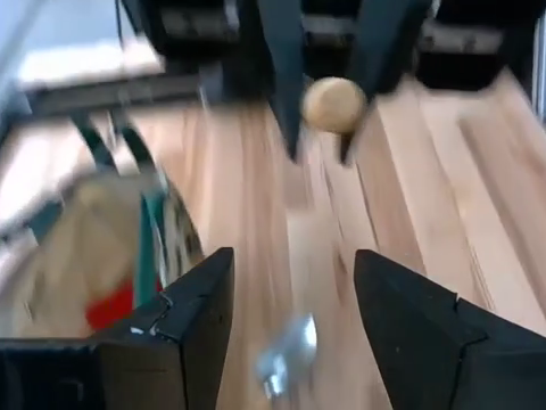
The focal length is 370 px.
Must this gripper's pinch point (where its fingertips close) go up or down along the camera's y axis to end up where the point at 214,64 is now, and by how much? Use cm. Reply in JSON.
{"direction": "up", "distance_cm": 10.5}

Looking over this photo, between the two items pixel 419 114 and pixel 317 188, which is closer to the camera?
pixel 317 188

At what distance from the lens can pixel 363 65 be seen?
157 millimetres

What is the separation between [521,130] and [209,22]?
0.428m

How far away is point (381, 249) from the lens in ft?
1.267

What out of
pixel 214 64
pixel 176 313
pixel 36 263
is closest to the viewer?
pixel 176 313

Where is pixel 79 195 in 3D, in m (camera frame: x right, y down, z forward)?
(-0.153, -0.008, 0.284)

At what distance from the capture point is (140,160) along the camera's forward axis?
288 millimetres

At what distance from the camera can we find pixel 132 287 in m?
0.329

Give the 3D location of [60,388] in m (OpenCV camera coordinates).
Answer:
(-0.021, 0.018, 0.035)

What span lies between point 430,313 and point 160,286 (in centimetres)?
21.6

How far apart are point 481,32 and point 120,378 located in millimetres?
221

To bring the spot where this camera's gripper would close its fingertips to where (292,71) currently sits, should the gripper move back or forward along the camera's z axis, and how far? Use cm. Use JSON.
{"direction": "forward", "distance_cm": 4.9}

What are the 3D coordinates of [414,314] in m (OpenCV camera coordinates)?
(0.027, 0.021, 0.071)

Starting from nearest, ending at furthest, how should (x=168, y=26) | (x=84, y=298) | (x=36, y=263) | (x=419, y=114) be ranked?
(x=168, y=26) < (x=36, y=263) < (x=84, y=298) < (x=419, y=114)

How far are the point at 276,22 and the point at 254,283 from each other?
0.270m

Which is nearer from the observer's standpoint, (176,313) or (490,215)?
(176,313)

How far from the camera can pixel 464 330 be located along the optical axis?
0.062 meters

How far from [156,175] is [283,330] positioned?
18.5 centimetres

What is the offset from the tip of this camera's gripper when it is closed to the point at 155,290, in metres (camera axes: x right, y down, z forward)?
(-0.088, 0.039, 0.140)

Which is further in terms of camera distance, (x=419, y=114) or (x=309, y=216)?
(x=419, y=114)

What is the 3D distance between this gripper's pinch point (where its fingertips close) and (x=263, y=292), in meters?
0.273

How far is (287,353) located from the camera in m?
0.336

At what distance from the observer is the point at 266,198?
1.436 ft

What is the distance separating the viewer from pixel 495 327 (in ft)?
0.206

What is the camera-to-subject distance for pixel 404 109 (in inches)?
19.50

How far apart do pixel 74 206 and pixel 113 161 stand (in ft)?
0.153
